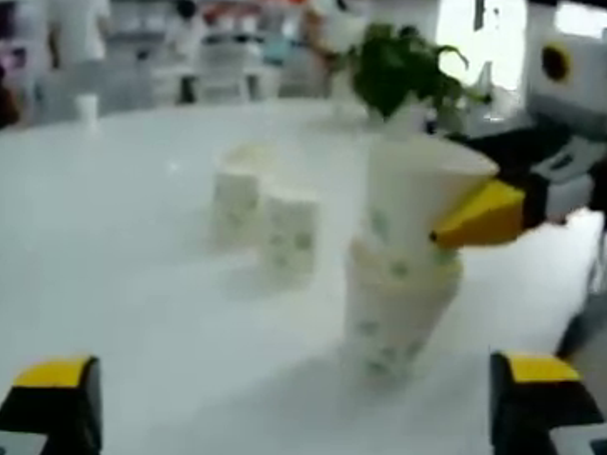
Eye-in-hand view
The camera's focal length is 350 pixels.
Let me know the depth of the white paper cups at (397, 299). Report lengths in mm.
189

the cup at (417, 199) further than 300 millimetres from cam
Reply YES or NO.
NO

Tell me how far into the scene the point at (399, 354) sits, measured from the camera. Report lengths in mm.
217

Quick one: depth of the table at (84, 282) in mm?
288

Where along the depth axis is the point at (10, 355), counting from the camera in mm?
192

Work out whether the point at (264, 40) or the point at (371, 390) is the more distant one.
point at (264, 40)

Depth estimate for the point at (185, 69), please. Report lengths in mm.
2870

